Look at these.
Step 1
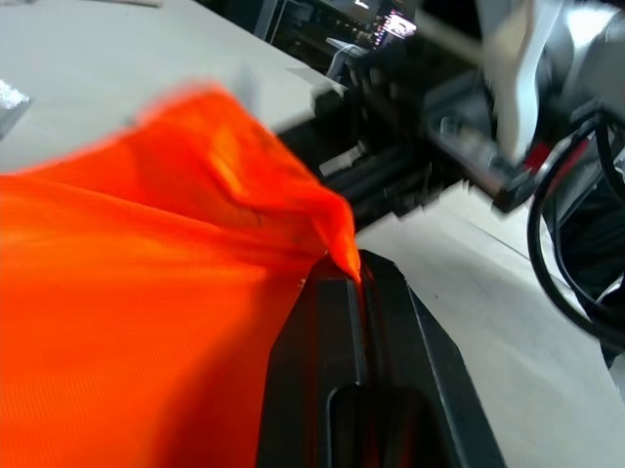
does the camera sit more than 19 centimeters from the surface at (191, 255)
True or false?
false
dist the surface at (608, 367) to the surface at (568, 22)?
24.0 centimeters
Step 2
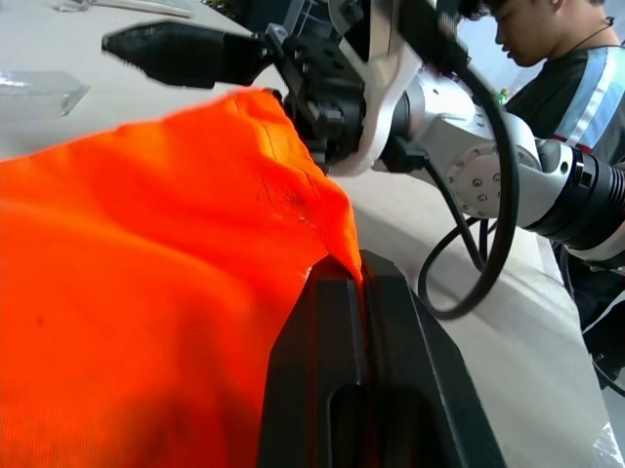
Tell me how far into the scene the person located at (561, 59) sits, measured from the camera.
84.2 centimeters
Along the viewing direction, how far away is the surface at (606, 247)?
23.7 centimeters
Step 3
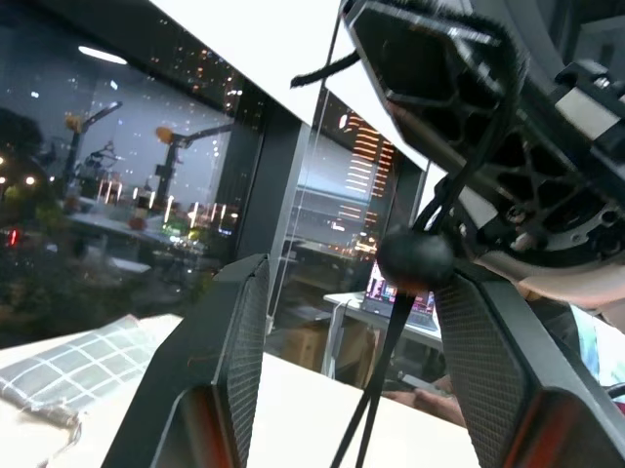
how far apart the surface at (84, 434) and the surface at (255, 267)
39.3 centimeters
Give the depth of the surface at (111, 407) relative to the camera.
41.2 centimeters
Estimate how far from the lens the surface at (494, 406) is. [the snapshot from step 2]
18.8 centimeters
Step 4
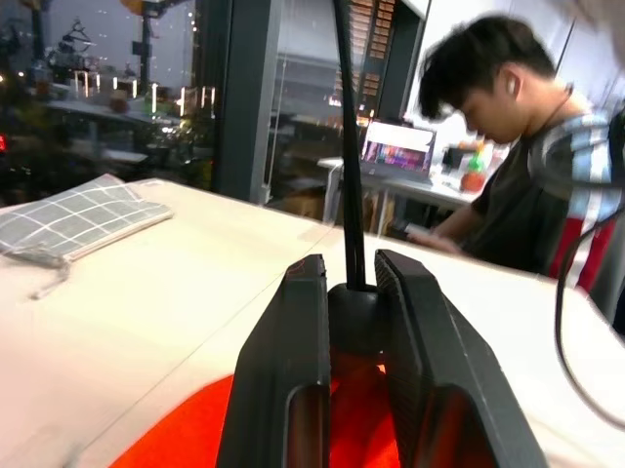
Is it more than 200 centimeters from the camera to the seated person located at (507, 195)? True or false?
false
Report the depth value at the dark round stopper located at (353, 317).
8.4 centimeters
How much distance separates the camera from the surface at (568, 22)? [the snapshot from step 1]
12.8 centimeters
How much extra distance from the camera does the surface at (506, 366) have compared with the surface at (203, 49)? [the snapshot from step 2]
4.9 centimeters
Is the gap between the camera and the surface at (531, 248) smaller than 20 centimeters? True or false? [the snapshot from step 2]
false
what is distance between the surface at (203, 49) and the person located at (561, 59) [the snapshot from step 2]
95.1 centimeters
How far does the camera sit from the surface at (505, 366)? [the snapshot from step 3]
6.4 centimeters
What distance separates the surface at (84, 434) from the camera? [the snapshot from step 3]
36.6 centimeters
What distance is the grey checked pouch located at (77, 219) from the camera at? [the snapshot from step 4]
47.3 centimeters
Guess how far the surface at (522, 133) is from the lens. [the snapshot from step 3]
8.5 centimeters
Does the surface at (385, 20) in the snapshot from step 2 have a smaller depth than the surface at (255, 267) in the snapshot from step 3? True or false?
false
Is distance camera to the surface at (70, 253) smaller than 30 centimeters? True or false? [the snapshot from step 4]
false
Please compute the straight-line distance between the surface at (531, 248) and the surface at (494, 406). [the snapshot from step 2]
26.0 centimeters
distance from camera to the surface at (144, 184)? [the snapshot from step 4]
76.3 centimeters
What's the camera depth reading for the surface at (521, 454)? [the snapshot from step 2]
17.0 centimeters
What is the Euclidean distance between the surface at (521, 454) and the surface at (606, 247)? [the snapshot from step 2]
14.4 centimeters
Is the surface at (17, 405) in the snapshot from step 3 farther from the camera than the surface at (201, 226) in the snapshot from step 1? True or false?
true
